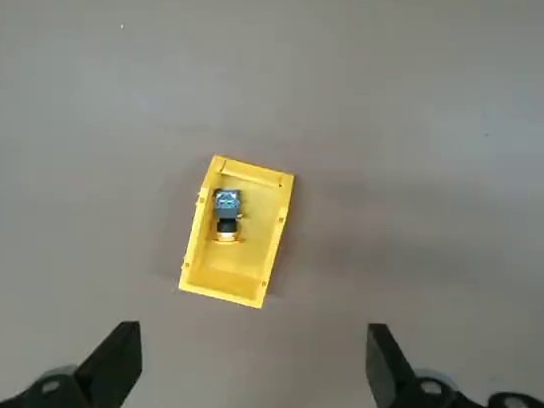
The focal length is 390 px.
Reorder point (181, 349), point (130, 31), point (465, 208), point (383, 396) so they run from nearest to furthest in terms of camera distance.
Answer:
point (383, 396), point (130, 31), point (465, 208), point (181, 349)

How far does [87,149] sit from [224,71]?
22.6cm

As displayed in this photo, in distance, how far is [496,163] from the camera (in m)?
0.557

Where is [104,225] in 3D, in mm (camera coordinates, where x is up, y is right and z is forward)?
(-32, -249, 571)

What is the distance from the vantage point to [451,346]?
1.983ft

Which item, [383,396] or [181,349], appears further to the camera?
[181,349]

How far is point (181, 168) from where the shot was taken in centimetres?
55.7

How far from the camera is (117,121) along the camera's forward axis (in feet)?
1.790

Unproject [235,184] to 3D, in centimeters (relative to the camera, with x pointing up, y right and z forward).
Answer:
(2.8, -5.1, 54.9)

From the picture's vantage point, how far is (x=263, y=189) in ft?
1.802

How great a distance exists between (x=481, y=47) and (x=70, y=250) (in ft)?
2.176

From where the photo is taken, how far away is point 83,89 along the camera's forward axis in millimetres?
538

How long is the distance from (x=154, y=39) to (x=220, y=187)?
8.74 inches

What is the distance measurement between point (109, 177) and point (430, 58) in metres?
0.488

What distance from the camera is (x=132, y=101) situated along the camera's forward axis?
54.1 cm

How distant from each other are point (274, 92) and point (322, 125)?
0.083 m

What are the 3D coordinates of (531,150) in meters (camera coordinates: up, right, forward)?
(0.078, 0.381, 0.554)

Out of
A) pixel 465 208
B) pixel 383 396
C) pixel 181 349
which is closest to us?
pixel 383 396

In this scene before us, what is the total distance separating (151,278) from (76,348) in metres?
0.172

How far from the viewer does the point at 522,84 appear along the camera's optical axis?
538 mm

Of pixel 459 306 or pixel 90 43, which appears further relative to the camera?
pixel 459 306

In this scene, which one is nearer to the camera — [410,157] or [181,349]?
[410,157]

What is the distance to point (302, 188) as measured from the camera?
0.563 m
